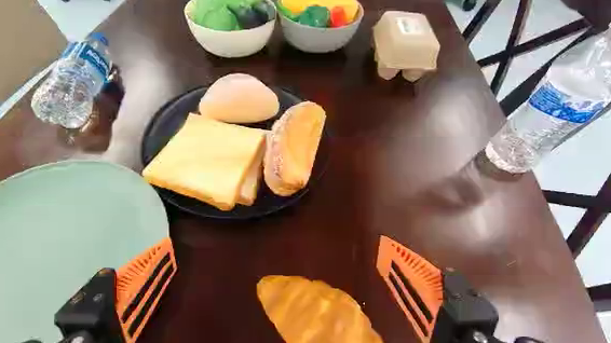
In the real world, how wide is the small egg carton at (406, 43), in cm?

About 10.9cm, judging by the image.

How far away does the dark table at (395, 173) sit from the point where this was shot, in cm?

Approximately 35.2cm.

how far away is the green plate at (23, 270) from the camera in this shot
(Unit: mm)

259mm.

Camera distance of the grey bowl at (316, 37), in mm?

That's 456mm.

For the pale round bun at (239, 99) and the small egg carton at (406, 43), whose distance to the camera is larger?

Probably the small egg carton.

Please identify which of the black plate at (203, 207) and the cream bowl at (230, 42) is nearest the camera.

That would be the black plate.

